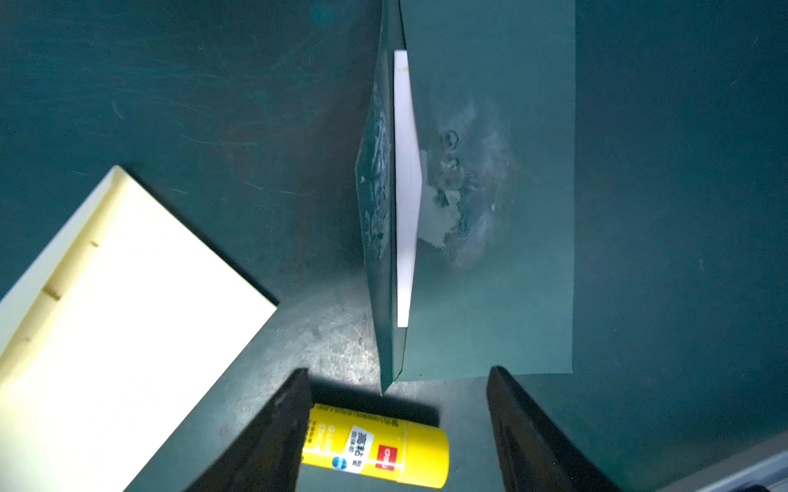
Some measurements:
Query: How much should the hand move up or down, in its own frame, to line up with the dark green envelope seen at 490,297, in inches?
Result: 1.0 inches down
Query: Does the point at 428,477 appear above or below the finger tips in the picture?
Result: Below
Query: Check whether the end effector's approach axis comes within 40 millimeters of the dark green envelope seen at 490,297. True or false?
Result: False
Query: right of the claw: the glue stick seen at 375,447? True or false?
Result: False
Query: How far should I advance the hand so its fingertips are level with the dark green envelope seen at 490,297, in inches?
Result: 3.0 inches
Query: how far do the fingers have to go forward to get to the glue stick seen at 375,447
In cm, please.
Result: 2.4 centimeters
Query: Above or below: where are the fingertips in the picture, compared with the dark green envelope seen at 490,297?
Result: Below
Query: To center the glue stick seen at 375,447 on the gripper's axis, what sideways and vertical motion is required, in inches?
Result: 0.6 inches left and 3.1 inches down
